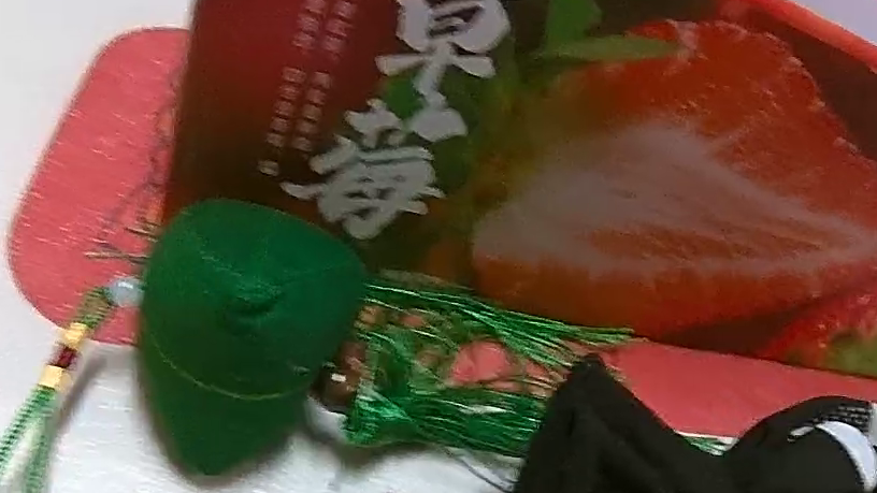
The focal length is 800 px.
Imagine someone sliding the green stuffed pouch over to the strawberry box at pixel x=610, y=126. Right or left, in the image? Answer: Right
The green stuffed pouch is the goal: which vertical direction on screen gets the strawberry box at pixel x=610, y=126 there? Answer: Down
